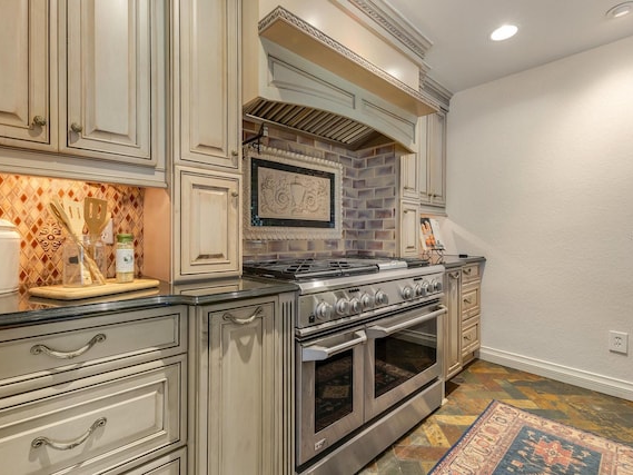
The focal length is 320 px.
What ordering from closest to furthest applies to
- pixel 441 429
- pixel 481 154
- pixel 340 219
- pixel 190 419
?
pixel 190 419 < pixel 441 429 < pixel 340 219 < pixel 481 154

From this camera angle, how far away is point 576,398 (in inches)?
94.0

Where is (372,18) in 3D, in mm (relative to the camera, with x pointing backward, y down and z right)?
(-2051, -1411, 357)

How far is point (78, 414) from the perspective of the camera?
936 millimetres

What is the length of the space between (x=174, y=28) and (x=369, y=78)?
1.06m

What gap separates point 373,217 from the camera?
265 centimetres

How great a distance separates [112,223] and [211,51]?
901mm

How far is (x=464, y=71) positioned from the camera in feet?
9.46

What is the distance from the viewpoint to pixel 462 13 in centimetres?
211

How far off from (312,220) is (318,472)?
4.79 ft

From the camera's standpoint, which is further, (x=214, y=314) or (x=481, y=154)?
(x=481, y=154)

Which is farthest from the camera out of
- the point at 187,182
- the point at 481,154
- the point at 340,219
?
the point at 481,154

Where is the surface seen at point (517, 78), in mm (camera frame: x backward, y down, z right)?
(-2901, -1445, 1828)

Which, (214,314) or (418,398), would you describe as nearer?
(214,314)

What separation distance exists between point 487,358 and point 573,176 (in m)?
1.79

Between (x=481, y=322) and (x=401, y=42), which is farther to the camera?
(x=481, y=322)

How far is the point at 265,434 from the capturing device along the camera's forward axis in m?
1.30

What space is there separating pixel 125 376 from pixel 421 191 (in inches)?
105

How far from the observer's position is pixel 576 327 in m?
2.61

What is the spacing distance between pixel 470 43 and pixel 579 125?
1.11 m

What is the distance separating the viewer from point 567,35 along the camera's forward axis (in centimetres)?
234

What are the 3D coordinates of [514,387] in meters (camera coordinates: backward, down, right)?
(-2.55, 1.20, 1.58)

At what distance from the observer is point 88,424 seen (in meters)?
0.95
